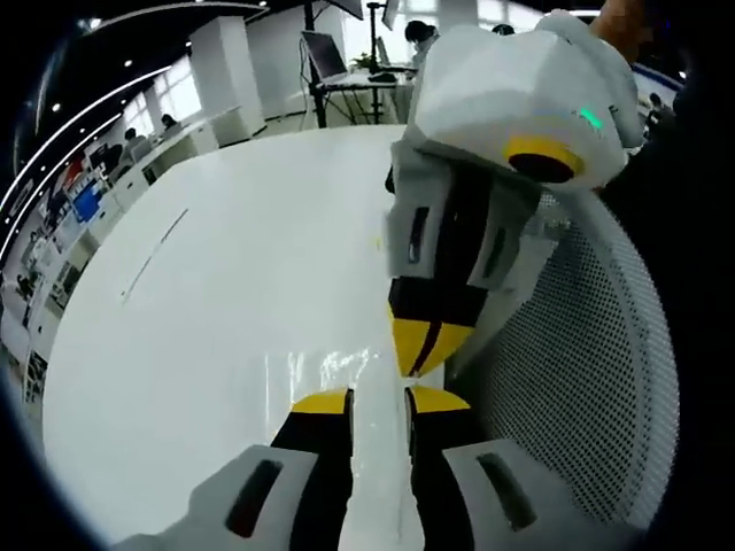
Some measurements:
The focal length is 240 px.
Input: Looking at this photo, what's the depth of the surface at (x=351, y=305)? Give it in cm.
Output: That's 26.5 cm.
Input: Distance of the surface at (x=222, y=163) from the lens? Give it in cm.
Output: I'd estimate 63.0 cm.
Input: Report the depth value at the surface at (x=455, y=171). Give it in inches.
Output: Looks like 3.9 in.
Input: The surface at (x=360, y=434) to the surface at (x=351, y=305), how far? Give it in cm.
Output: Around 13.6 cm, point to point.
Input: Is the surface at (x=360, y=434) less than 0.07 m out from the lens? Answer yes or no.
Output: No
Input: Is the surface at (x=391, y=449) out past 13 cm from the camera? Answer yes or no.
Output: Yes
